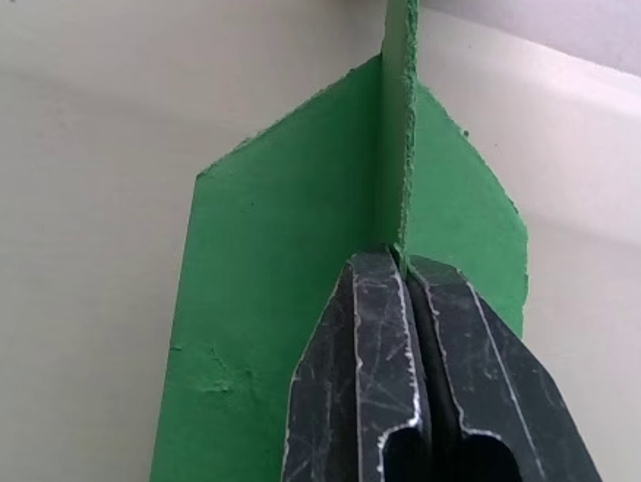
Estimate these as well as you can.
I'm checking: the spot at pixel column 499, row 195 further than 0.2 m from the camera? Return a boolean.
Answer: False
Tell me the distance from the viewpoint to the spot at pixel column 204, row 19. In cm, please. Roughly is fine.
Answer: Looks like 17 cm.
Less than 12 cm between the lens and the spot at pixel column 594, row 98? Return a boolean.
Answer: False
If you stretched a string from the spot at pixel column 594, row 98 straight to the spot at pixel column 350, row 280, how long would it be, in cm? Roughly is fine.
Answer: I get 16 cm.
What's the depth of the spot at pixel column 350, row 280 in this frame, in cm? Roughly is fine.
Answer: It's about 8 cm away.
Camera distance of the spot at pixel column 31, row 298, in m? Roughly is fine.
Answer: Around 0.15 m.
